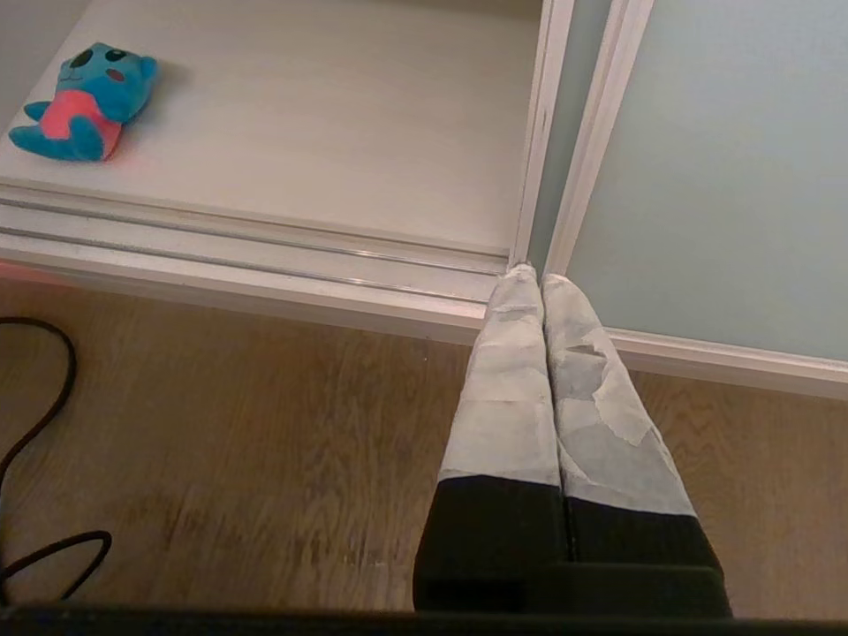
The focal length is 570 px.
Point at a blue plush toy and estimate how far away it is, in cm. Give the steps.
Location: (106, 78)
Edge pixels: (49, 156), (123, 50)
Size in pixels = sqrt((123 - 49)^2 + (156 - 50)^2) = 129 px
Actual size: about 16.0 cm
Depth = focal length * actual size / size in pixels = 570 * 16.0 / 129 = 70.7 cm
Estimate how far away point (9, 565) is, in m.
0.608
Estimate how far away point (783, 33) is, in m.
0.313
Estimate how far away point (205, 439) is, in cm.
67.3
